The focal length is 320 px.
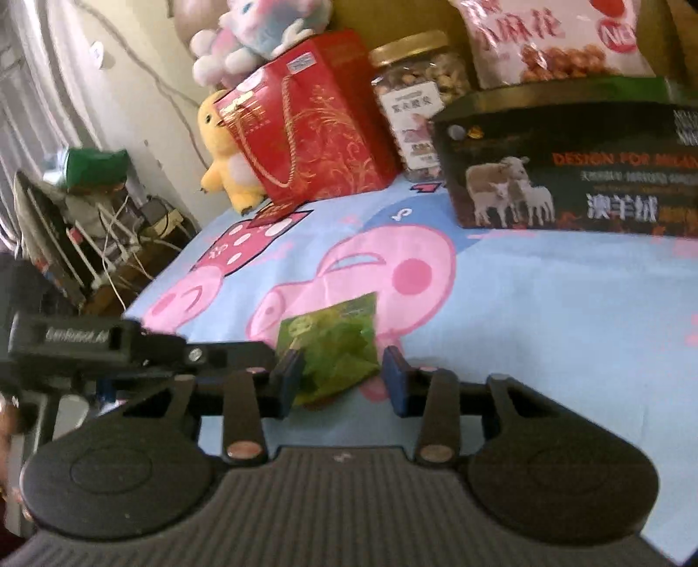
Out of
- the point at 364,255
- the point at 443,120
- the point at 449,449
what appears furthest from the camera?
the point at 364,255

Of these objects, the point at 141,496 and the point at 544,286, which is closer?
the point at 141,496

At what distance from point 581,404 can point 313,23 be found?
0.43m

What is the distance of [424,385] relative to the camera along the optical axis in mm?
95

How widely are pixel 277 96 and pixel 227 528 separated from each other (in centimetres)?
40.0

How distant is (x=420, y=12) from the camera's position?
286 mm

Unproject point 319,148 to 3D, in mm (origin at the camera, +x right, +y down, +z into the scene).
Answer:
(-26, -159, 369)

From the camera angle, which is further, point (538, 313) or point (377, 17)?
point (377, 17)

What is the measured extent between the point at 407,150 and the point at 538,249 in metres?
0.19

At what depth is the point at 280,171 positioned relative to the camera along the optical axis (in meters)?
0.43

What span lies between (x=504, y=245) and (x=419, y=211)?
0.10m

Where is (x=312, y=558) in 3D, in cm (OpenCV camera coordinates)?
(-0.4, 3.8, 3.2)

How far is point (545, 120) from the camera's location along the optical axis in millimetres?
139

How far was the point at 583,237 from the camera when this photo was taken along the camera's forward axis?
0.521 ft

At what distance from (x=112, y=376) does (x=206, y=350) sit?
51mm

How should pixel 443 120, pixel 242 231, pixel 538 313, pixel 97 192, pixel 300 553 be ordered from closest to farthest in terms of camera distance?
pixel 300 553 < pixel 538 313 < pixel 443 120 < pixel 242 231 < pixel 97 192

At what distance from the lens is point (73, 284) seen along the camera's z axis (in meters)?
0.57

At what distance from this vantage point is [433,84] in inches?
9.88

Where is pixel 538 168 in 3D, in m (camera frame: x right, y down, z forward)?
(0.118, -0.067, 0.161)

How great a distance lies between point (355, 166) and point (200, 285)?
23.4 cm

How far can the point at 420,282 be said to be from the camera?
0.20 m

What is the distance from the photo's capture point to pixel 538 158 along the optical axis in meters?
0.16

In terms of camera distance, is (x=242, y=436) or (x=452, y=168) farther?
(x=452, y=168)
